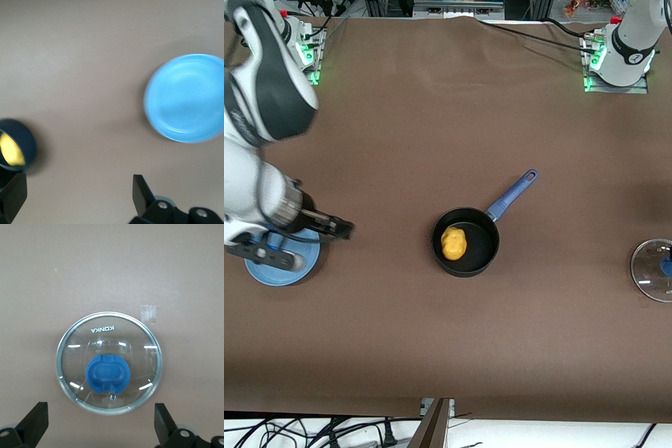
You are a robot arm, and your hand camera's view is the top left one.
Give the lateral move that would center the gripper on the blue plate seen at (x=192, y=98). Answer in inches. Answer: 9.6 inches to the right
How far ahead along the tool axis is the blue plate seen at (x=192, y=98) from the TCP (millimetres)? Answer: 259 millimetres
